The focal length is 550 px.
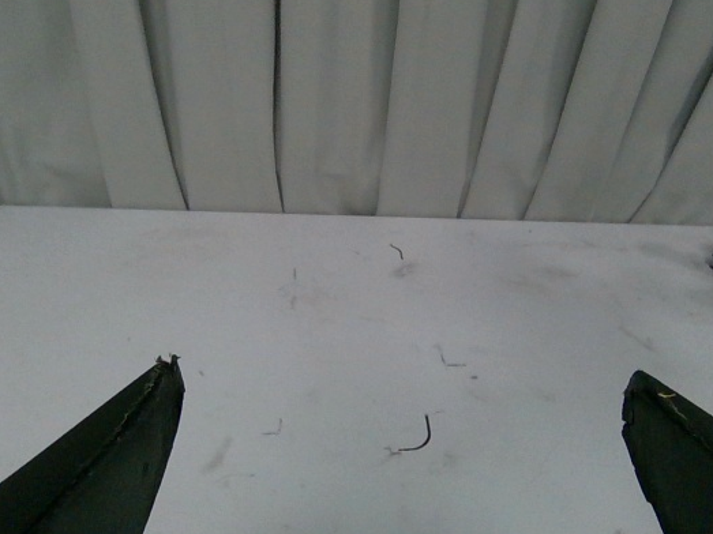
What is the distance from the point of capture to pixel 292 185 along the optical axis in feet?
2.214

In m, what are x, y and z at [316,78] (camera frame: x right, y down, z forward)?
(-0.043, -0.206, 0.585)

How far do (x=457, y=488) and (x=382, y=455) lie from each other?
0.184 feet

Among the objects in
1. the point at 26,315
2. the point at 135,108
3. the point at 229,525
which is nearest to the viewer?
the point at 229,525

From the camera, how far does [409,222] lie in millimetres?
698

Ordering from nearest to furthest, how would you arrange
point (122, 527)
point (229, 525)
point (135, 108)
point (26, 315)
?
1. point (122, 527)
2. point (229, 525)
3. point (26, 315)
4. point (135, 108)

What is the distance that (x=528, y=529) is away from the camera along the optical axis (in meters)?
0.352

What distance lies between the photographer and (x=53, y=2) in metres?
0.541

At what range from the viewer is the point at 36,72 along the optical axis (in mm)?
582

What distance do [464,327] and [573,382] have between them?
0.108 metres

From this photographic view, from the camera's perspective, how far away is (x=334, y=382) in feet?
1.498

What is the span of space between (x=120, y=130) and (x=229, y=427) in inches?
15.09

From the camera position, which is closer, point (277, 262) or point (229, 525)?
point (229, 525)

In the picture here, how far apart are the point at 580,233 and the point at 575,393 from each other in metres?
0.296

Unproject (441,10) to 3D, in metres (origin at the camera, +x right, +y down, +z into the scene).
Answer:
(0.085, -0.260, 0.541)

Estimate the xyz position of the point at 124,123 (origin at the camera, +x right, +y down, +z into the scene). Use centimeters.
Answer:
(-26.2, -16.3, 60.3)

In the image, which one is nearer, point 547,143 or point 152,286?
point 152,286

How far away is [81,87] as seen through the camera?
59.6 centimetres

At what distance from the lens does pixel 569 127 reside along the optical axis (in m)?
0.614

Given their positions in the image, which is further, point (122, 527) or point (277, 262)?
point (277, 262)

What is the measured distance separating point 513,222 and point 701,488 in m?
0.655

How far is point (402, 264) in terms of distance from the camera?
0.613m

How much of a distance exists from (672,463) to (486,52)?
1.848 ft
